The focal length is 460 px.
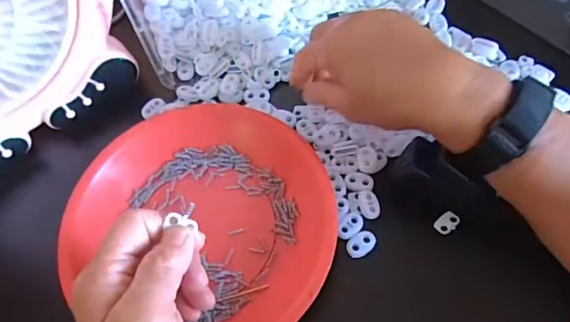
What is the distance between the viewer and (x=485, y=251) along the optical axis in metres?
0.339

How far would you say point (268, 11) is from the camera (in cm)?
41.6

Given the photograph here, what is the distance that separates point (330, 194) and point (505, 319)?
15.6 centimetres

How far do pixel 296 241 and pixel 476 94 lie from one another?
6.21 inches

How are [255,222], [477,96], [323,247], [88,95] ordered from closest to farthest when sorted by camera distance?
[477,96]
[323,247]
[255,222]
[88,95]

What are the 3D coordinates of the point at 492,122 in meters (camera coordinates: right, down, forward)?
(0.120, -0.022, 0.265)

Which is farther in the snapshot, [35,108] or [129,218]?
[35,108]

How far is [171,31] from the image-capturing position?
407 mm

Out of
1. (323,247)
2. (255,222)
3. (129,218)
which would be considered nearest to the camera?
(129,218)

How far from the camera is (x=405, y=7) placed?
43.4 cm

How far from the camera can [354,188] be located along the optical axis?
1.166 ft

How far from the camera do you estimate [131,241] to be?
23.9 cm

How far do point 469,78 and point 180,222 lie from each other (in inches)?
7.52

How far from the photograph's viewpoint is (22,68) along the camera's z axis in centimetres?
35.3

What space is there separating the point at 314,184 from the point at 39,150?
9.67 inches

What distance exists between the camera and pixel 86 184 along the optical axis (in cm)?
35.6

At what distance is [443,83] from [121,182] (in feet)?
0.826

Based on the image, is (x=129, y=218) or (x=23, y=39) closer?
(x=129, y=218)

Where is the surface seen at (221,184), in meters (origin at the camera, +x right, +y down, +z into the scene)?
(-0.051, 0.019, 0.368)

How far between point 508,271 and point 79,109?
367 millimetres

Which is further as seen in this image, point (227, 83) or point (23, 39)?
point (227, 83)

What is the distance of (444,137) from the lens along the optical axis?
279mm

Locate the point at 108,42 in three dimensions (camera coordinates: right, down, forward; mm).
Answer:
(-153, -102, 397)
